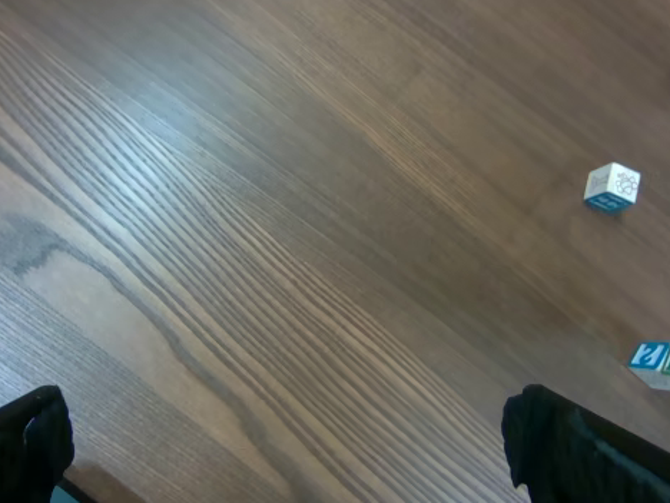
<question>Give the horizontal offset in the image from the fingertips to the blue-marked cube seen at column 647, row 358.
(A) right by 12.2 in (B) left by 12.2 in</question>
<answer>(A)</answer>
<question>Estimate how far the baseball cube seen at column 613, row 182 sits to the left or right of the gripper tips.
(A) left by 11.3 in (B) right by 11.3 in</question>
<answer>(B)</answer>
